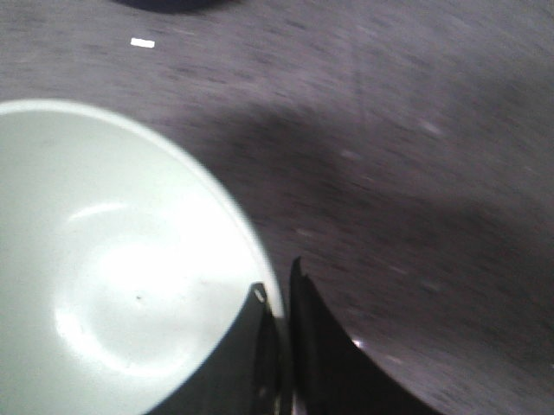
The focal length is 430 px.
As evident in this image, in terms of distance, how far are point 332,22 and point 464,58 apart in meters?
0.064

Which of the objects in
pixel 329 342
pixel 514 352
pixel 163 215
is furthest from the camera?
pixel 514 352

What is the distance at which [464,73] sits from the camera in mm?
196

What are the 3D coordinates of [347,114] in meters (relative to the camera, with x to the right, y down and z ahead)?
(0.035, -0.040, 0.206)

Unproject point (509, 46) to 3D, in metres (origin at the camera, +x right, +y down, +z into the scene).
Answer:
(0.105, -0.068, 0.193)

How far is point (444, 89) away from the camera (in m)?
0.197

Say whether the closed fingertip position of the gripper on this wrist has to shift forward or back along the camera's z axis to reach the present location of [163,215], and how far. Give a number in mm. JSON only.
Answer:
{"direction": "forward", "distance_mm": 22}

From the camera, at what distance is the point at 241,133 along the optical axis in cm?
21.7

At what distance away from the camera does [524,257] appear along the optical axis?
0.186 meters

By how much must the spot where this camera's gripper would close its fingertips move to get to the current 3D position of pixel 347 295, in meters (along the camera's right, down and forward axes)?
(0.031, 0.014, 0.084)

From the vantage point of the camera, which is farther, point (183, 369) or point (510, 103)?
point (510, 103)

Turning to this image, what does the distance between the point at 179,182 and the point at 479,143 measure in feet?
0.450

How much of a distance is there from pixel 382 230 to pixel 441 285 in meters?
0.035

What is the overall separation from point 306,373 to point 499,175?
0.508 ft

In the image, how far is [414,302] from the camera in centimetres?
19.4

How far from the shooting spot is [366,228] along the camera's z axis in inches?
7.88

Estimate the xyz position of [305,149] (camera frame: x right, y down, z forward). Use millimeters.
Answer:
(16, -24, 209)

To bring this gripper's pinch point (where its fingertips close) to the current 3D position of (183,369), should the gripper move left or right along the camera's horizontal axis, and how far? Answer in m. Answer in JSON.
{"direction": "left", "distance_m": 0.033}

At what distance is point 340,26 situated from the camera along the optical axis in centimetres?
20.9

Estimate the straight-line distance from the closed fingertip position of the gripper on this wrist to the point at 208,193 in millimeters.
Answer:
43

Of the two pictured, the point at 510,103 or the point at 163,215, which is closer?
the point at 163,215

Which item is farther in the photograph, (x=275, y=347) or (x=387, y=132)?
(x=387, y=132)

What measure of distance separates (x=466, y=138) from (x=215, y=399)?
170 mm

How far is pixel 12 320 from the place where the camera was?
0.469ft

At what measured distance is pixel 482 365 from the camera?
186 millimetres

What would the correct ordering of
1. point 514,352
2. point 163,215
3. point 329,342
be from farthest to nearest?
point 514,352, point 163,215, point 329,342

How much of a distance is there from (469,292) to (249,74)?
0.481 ft
